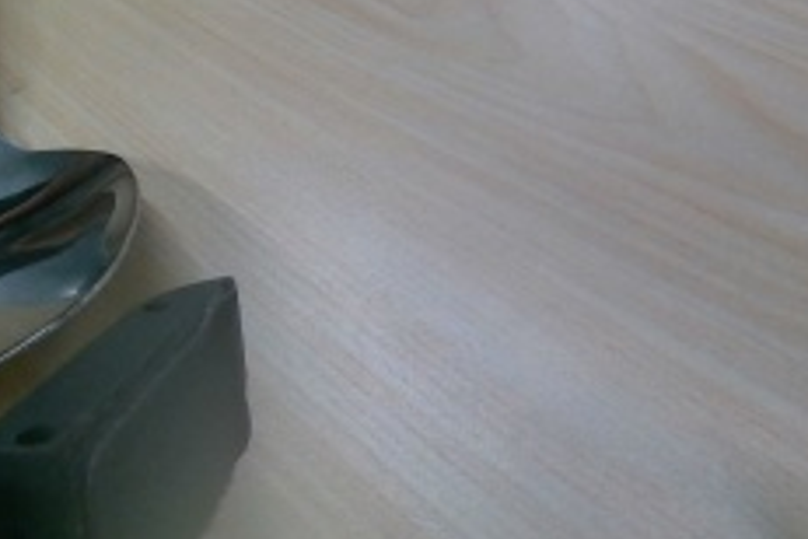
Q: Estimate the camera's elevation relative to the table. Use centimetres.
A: 13
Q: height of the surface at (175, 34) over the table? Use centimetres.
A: 0
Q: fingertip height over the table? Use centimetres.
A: 3
